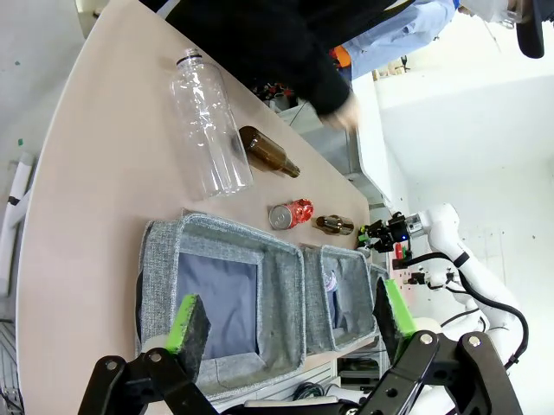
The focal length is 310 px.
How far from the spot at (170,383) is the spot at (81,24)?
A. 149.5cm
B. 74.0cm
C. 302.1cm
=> A
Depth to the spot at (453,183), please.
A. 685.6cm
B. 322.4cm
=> B
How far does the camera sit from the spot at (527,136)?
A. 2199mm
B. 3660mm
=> A
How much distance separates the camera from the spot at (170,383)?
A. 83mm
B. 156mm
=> A
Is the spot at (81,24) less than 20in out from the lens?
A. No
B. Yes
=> A
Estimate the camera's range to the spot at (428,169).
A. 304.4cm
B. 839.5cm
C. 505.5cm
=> A
